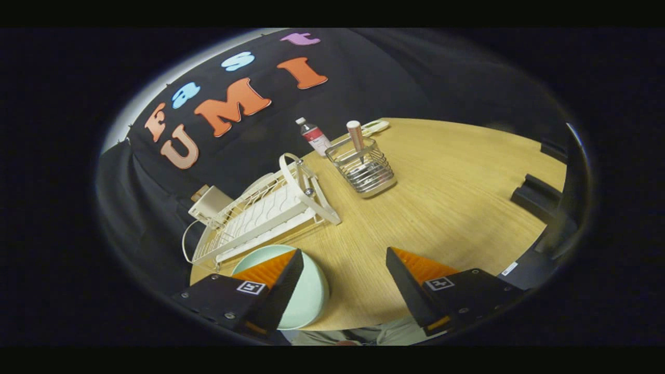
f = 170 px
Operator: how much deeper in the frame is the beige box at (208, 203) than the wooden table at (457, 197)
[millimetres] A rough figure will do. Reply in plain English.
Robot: The beige box at (208, 203) sits 345 millimetres further back.
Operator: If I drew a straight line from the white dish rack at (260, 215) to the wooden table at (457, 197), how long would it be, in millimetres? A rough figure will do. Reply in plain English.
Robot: They're about 437 millimetres apart.
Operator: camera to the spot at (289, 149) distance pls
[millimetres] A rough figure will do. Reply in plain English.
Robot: The camera is 755 millimetres from the spot at (289, 149).
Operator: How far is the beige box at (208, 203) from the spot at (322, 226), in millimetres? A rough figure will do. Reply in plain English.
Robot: Just about 550 millimetres.
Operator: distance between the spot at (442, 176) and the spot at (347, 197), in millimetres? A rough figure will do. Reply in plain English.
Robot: Just about 180 millimetres.
